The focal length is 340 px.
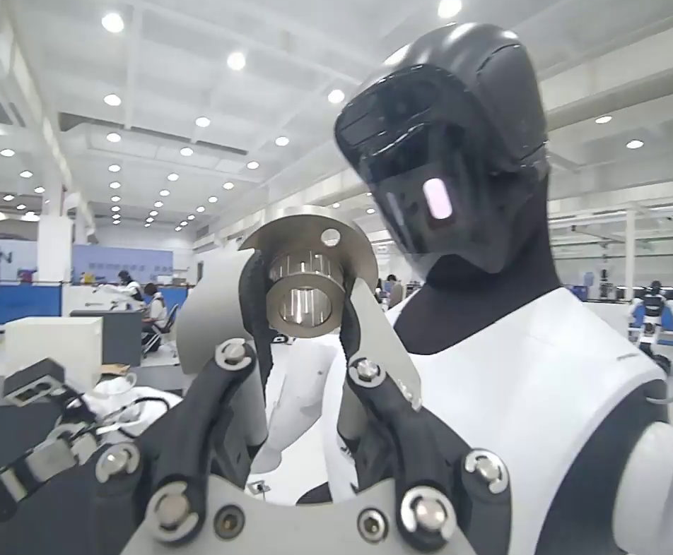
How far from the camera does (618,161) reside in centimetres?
713.1

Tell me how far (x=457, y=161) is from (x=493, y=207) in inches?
2.08

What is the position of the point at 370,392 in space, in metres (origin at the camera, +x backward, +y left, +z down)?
(-0.086, -0.009, 0.029)

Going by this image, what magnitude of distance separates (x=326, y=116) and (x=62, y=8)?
15.073 feet

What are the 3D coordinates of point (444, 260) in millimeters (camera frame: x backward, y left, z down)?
(-353, -108, -17)

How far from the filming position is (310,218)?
12.5 centimetres

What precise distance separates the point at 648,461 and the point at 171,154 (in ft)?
29.490

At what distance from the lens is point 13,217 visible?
6.364 meters

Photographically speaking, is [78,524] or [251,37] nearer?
[78,524]

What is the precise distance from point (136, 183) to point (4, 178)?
2.646 meters

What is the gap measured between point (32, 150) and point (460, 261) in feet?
28.736

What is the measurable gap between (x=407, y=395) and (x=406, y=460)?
0.063ft

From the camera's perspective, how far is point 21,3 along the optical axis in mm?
4121

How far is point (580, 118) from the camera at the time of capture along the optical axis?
6011 millimetres

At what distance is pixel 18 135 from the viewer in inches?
223.81

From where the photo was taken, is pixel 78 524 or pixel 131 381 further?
pixel 78 524

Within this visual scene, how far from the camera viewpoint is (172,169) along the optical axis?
25.489 feet

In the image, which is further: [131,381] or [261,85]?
[261,85]

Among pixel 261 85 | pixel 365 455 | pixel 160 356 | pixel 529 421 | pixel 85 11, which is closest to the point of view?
pixel 365 455

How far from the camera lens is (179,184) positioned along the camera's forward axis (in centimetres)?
790.5

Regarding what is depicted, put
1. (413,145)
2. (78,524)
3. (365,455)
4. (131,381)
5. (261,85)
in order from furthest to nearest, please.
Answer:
1. (261,85)
2. (78,524)
3. (131,381)
4. (413,145)
5. (365,455)

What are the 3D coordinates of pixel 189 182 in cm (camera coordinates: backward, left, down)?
(-802.3, 360.4, -235.6)

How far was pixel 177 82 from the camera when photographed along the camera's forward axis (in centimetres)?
579.1
